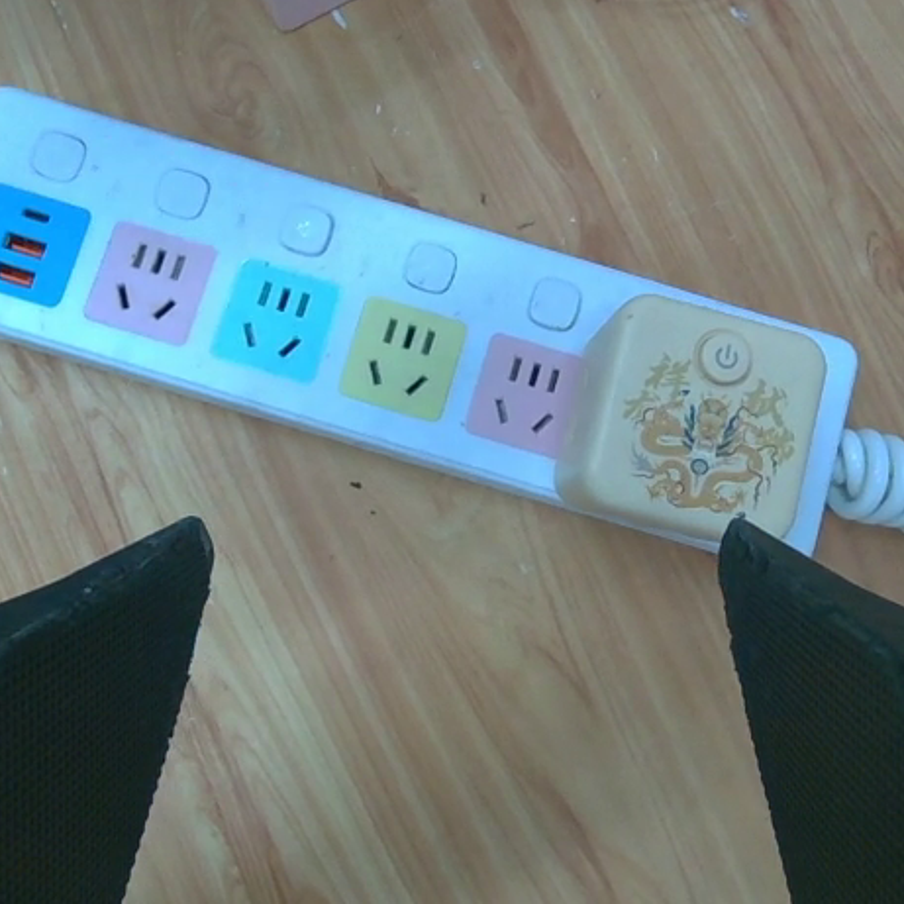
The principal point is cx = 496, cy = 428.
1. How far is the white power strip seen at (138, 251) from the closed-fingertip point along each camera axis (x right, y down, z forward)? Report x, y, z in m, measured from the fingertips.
(-0.108, -0.076, 0.119)
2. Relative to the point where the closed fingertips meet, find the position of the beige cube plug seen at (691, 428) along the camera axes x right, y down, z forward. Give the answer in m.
(0.055, -0.020, 0.063)
